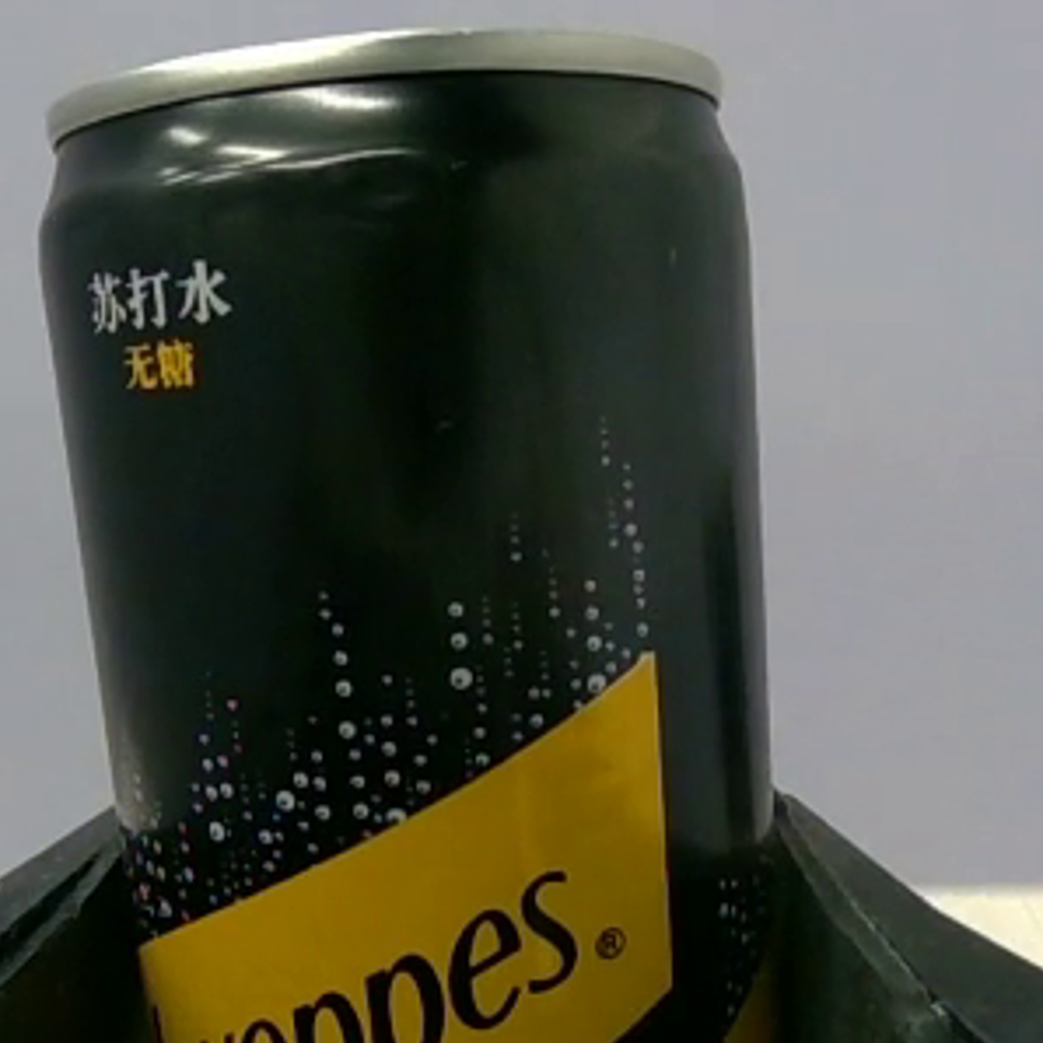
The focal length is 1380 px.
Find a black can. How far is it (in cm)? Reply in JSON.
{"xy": [400, 292], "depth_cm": 8.6}
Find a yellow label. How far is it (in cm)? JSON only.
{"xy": [362, 1016], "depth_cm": 9.7}
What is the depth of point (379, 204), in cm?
8.4
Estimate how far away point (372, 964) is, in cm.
9.6
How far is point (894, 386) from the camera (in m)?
0.297
